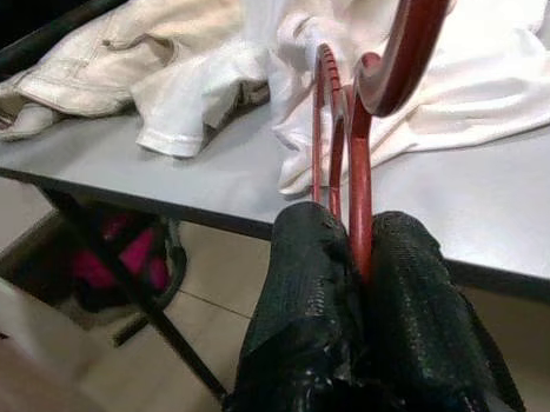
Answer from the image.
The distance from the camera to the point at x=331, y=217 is 8.5 centimeters.
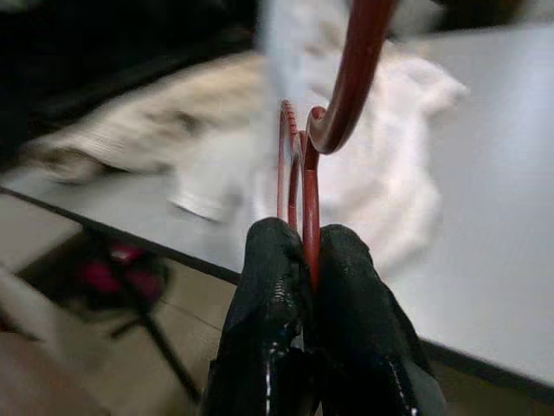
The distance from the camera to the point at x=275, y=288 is 6.3 centimeters.
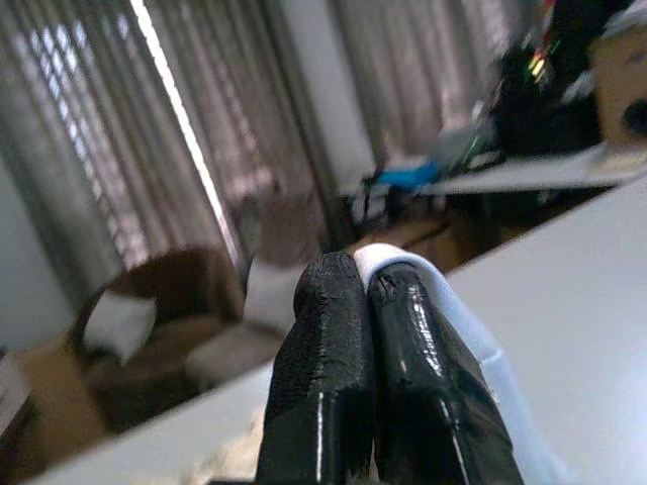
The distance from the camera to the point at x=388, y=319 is 7.1 centimeters.
